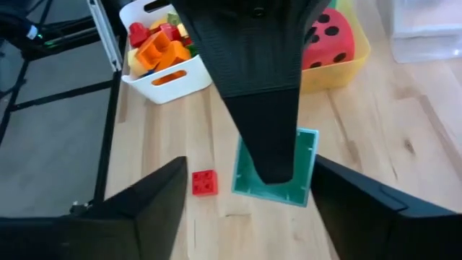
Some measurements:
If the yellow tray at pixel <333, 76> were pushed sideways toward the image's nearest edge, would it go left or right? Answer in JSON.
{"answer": "right"}

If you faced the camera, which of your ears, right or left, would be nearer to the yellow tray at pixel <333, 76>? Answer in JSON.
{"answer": "left"}

